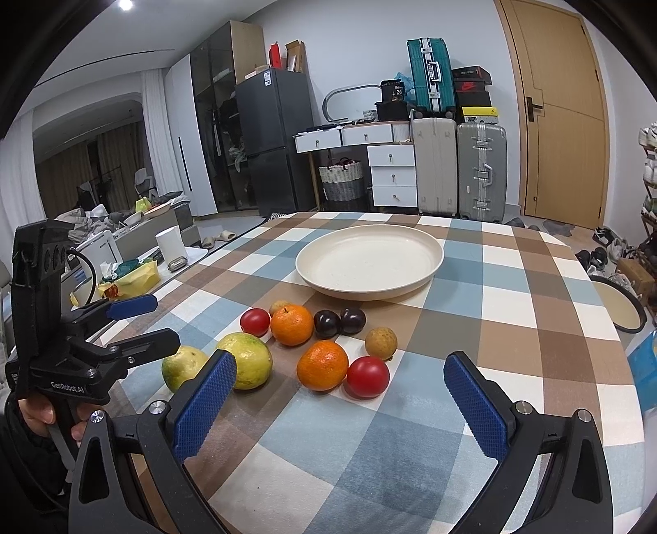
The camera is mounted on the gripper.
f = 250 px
Please report the distance between the lens and the cream plate seen at (431,257). In m, please.
0.4 metres

the spot at pixel (410,201) or the spot at pixel (181,141) nearer to camera
The spot at pixel (410,201)

How far into the scene is the spot at pixel (357,193), counting from the camera, in m?
2.2 metres

Which is closer to where the photo was taken from, the spot at pixel (311,493) or the spot at pixel (343,271)?
The spot at pixel (311,493)

